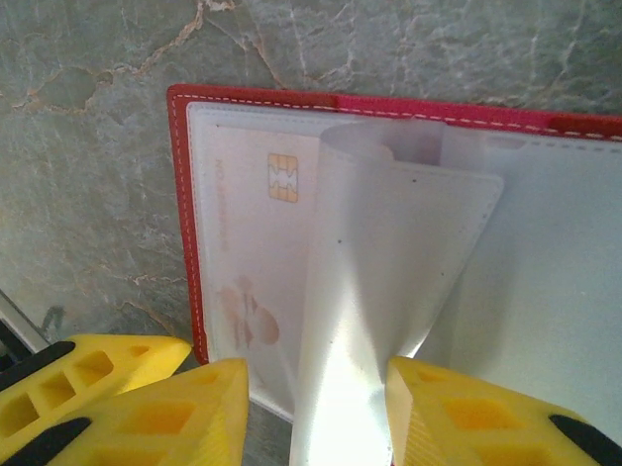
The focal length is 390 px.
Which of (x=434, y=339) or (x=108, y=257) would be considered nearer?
(x=434, y=339)

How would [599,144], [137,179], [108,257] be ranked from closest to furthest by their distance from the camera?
[599,144]
[137,179]
[108,257]

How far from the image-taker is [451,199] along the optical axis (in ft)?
0.244

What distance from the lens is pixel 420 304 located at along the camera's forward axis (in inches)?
3.32

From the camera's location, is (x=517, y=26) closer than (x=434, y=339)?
Yes

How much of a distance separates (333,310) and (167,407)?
3.9cm

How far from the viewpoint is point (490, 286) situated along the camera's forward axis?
81 mm

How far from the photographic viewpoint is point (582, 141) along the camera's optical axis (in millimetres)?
66

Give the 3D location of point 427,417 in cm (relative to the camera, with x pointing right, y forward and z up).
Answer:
(1.9, 6.4, -3.1)

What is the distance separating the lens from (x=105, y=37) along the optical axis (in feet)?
0.439

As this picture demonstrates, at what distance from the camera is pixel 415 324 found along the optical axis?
0.285ft

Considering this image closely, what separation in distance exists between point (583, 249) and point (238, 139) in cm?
7.9

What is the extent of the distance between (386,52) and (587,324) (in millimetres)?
67

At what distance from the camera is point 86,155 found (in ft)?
0.550

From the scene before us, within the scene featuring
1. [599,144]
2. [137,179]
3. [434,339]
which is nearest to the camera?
[599,144]

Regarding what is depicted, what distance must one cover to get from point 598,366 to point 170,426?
0.273 ft

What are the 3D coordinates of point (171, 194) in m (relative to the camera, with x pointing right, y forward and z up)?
(-0.050, 0.140, 0.014)

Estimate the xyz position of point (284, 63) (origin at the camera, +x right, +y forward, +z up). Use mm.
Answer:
(-6, 95, 42)

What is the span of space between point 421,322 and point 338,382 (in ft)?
0.083

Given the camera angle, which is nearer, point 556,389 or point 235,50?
point 556,389

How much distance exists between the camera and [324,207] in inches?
3.26

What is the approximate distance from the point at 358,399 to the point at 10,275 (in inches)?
12.32

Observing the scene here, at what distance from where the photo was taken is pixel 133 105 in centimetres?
13.7
